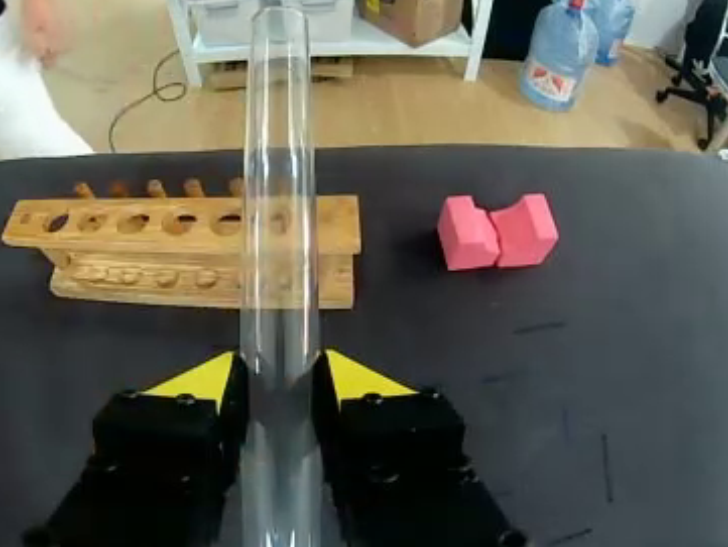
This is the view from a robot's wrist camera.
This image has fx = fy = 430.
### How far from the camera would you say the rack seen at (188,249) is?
22.5 cm

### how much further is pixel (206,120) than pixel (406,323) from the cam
114.3 cm

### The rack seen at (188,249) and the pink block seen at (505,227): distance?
23.0 cm

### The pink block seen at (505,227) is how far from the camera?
32.0 cm

